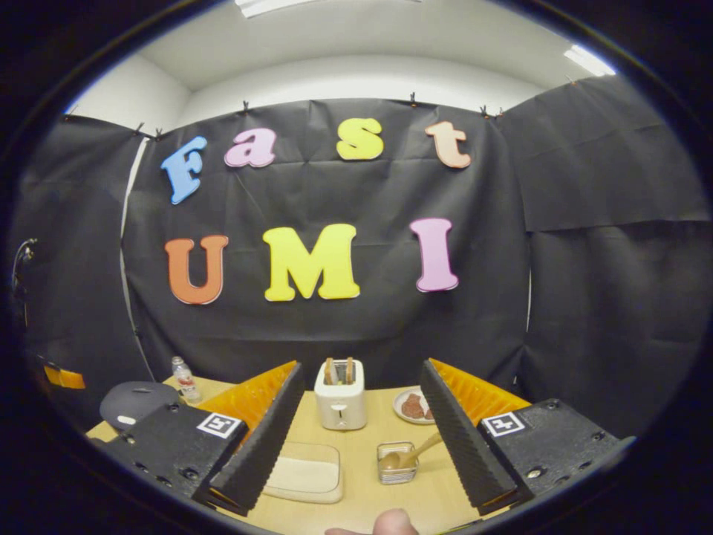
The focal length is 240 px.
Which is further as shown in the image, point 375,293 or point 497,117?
point 497,117

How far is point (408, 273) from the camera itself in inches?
34.75

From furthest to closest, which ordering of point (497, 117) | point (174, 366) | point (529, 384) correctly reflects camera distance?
point (497, 117) → point (529, 384) → point (174, 366)

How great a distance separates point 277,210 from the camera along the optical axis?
34.97 inches

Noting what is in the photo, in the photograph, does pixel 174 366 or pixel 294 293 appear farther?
pixel 294 293

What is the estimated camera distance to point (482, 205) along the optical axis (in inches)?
36.64

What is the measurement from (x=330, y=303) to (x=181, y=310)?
0.636 m

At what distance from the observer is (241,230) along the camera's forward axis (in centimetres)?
85.7

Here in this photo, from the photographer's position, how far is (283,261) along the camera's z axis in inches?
34.32

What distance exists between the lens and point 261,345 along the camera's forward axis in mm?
823

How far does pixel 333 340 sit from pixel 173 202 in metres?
0.966

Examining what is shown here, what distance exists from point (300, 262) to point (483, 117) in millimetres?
1433

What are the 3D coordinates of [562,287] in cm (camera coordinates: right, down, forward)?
(83.6, 8.8, 69.5)

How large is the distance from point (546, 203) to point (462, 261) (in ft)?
1.783

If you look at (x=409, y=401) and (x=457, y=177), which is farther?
(x=457, y=177)

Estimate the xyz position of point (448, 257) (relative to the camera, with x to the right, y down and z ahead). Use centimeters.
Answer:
(36.4, -4.6, 89.3)

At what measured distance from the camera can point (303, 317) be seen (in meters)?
0.854

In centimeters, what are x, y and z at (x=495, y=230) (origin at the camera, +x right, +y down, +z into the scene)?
(61.1, -18.7, 91.3)

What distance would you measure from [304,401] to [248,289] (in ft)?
1.659

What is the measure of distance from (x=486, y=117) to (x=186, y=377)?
2.035 m

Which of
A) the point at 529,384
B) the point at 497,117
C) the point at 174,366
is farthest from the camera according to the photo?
the point at 497,117

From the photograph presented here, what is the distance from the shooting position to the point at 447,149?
3.181ft

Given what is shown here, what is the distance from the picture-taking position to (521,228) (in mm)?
919
